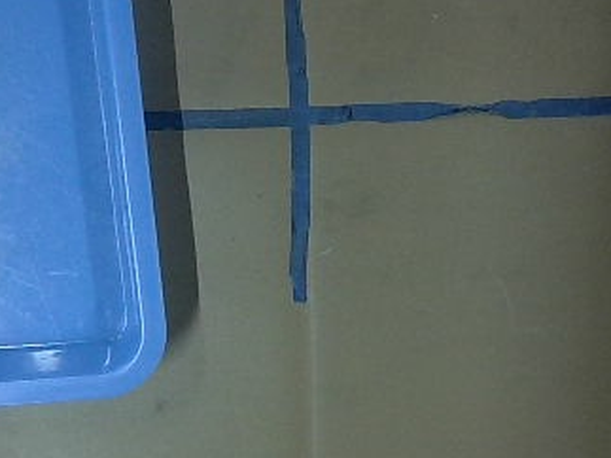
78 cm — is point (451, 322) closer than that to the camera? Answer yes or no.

Yes

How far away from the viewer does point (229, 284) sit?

Roughly 48.3 cm

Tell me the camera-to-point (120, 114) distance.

Roughly 43.7 cm

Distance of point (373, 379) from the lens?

Roughly 49.6 cm

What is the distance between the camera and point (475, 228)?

Roughly 48.1 cm

